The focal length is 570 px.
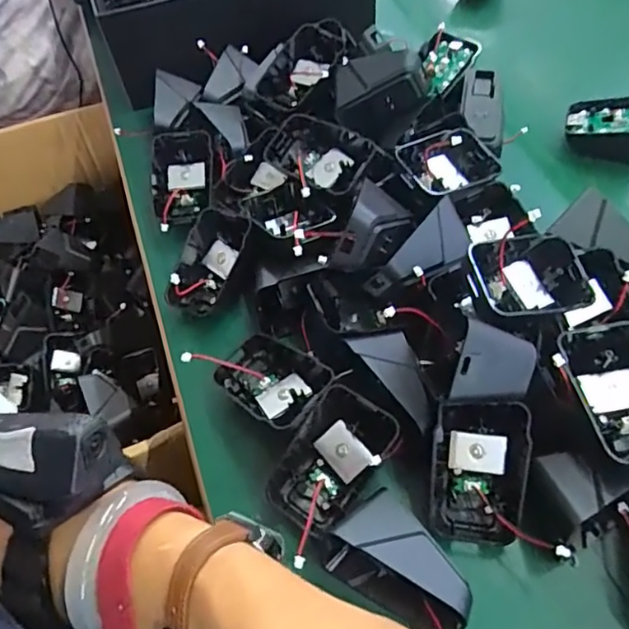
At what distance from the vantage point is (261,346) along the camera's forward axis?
0.34m

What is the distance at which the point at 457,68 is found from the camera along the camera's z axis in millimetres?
462

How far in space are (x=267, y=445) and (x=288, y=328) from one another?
0.08 m

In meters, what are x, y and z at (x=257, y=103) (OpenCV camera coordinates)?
(-0.044, -0.162, 0.440)

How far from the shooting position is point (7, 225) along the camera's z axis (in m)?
0.69

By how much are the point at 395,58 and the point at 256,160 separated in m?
0.12

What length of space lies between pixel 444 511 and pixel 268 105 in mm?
314

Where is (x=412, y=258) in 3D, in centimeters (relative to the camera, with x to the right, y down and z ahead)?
(5.4, -3.1, 31.8)

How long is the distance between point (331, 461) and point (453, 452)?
2.47 inches

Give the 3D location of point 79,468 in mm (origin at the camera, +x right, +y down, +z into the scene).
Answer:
(-92, 60, 226)

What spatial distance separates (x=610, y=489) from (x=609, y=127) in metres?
0.29

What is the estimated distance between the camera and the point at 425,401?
0.30m

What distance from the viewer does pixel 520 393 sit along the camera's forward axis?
27.1cm

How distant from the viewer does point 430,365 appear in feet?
1.07

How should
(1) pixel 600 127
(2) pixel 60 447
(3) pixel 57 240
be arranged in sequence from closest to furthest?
(2) pixel 60 447 < (1) pixel 600 127 < (3) pixel 57 240

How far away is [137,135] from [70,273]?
0.628 feet

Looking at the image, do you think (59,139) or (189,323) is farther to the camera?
(59,139)

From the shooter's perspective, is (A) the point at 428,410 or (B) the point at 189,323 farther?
(B) the point at 189,323

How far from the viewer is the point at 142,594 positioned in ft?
0.71

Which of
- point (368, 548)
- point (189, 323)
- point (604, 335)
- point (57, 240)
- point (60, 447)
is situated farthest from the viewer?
point (57, 240)

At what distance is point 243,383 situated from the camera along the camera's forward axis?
13.12 inches

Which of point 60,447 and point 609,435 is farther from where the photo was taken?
point 609,435

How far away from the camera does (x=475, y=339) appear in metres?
0.26
